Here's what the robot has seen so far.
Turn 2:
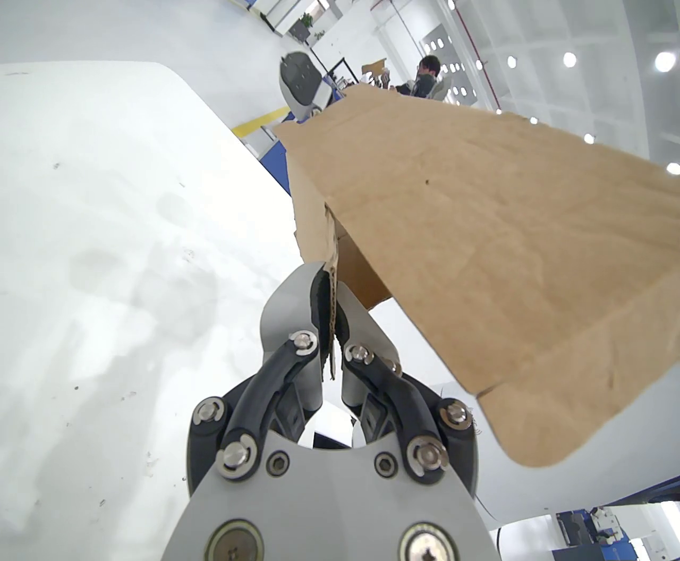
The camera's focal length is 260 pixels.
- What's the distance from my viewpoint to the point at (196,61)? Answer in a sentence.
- It's roughly 2.22 meters from the lens.
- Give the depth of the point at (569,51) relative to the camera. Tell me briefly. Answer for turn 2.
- Depth: 4.21 meters.
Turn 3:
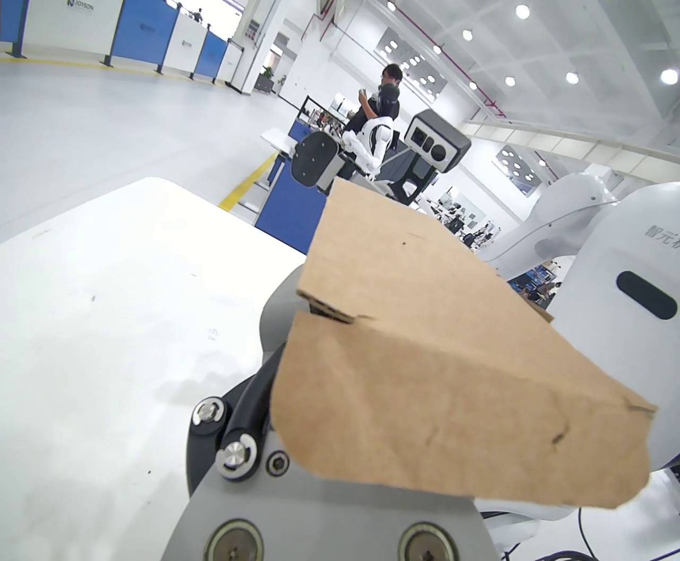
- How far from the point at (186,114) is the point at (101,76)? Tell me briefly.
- Roughly 0.99 meters.
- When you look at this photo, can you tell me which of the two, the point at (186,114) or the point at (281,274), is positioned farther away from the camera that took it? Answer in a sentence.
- The point at (186,114) is further away.
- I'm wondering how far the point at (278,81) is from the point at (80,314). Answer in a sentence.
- It's about 8.05 meters.
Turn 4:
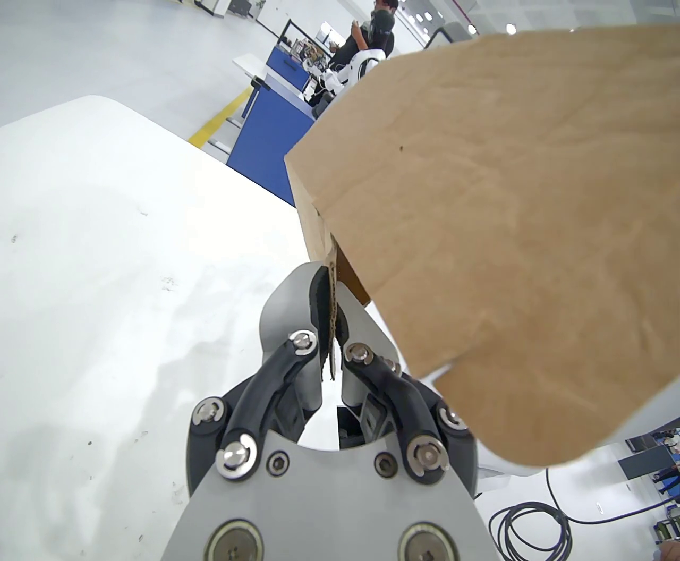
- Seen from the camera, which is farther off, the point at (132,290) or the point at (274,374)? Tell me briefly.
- The point at (132,290), I'd say.
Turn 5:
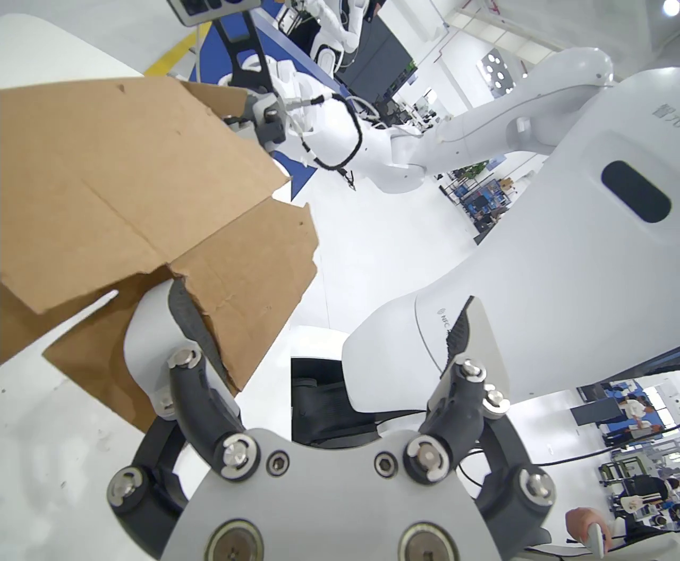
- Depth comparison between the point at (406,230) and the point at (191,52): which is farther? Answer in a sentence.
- It would be the point at (406,230).
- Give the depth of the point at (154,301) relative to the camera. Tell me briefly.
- 0.09 meters.
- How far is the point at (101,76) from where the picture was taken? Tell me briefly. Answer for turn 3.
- Looks like 2.73 meters.
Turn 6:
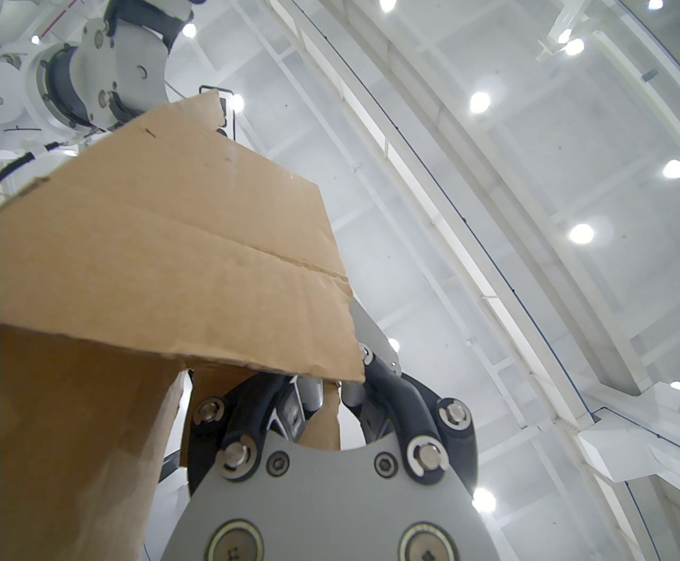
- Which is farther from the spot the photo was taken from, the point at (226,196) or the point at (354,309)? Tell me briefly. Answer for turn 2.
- the point at (226,196)
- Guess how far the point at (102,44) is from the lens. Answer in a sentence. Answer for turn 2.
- I'd estimate 1.37 meters.
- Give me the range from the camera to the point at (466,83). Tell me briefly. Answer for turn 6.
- About 4.25 meters.
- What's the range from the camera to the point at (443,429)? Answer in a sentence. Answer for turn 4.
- That's 0.07 meters.
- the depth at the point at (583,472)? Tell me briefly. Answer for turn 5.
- Roughly 3.25 meters.
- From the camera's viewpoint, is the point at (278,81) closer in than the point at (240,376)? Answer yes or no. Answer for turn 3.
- no
